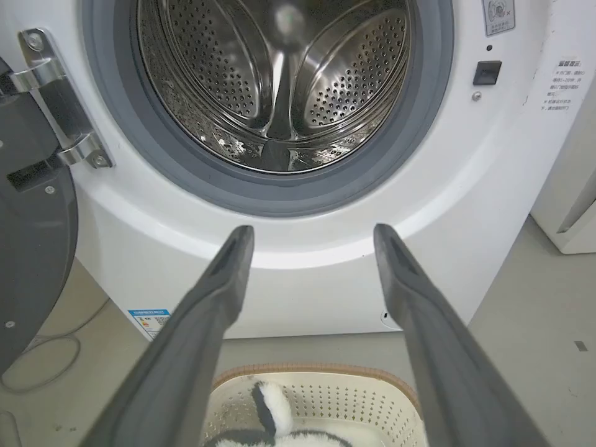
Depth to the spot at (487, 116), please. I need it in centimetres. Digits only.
29.8
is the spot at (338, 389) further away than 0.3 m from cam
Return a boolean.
True
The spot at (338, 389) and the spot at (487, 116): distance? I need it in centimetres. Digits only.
39.7
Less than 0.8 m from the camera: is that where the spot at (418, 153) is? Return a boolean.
True
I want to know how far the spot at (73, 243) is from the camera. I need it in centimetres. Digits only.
35.7
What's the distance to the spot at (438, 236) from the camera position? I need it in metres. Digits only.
0.386
